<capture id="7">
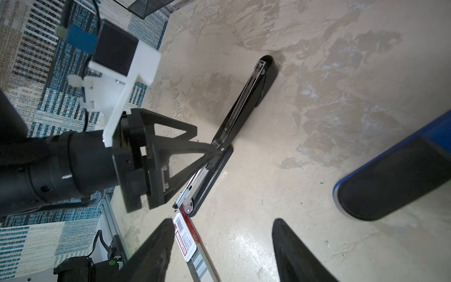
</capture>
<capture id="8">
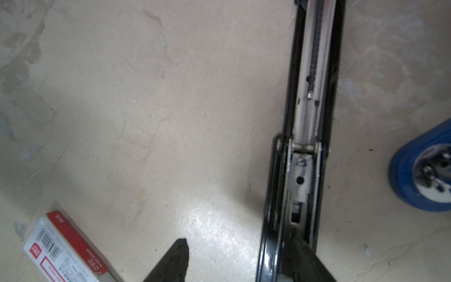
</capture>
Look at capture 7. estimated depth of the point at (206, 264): 248 millimetres
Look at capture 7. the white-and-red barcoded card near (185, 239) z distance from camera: 282 millimetres
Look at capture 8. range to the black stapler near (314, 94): 94 millimetres
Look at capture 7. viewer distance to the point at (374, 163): 145 millimetres
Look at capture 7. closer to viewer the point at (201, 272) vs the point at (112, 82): the point at (112, 82)
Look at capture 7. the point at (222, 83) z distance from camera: 318 millimetres
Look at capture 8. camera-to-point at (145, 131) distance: 151 millimetres
